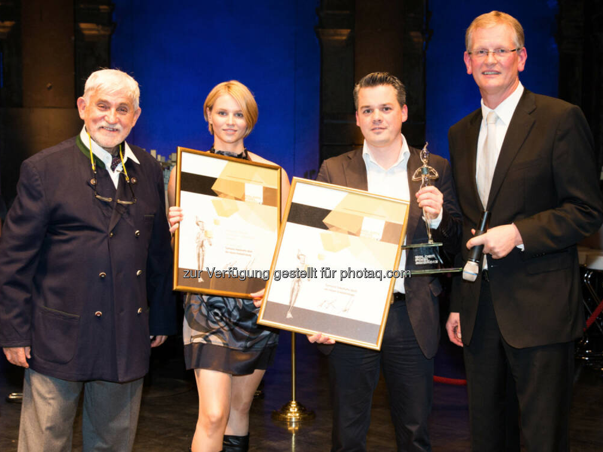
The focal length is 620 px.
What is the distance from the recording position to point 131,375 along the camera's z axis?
2.31 m

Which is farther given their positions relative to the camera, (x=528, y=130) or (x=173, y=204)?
(x=173, y=204)

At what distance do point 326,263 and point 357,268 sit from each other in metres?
0.12

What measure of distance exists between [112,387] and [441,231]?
4.49ft

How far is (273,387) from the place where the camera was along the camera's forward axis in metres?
4.76

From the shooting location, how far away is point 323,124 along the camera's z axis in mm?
8960

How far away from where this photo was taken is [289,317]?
227 centimetres

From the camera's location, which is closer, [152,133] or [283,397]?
[283,397]

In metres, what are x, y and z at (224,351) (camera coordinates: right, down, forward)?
(-0.33, 0.54, 2.69)

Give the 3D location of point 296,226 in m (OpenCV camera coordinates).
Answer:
(-0.02, 0.00, 2.29)

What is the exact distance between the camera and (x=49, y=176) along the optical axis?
2230 millimetres

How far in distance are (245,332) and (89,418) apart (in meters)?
0.72

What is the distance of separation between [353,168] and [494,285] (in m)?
0.71

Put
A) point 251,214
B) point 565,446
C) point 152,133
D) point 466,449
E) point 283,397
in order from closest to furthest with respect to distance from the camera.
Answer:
1. point 565,446
2. point 251,214
3. point 466,449
4. point 283,397
5. point 152,133

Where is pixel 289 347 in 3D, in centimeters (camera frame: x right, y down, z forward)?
(-12, 124, 636)

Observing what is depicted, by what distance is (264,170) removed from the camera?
265 cm

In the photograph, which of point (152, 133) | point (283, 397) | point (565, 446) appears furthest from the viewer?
point (152, 133)

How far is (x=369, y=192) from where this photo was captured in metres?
2.26

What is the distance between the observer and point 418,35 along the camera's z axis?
9.25m

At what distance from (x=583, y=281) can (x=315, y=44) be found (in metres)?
5.83

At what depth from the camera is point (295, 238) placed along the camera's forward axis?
2.29 metres

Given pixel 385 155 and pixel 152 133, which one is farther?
pixel 152 133

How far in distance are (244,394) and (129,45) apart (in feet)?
26.9
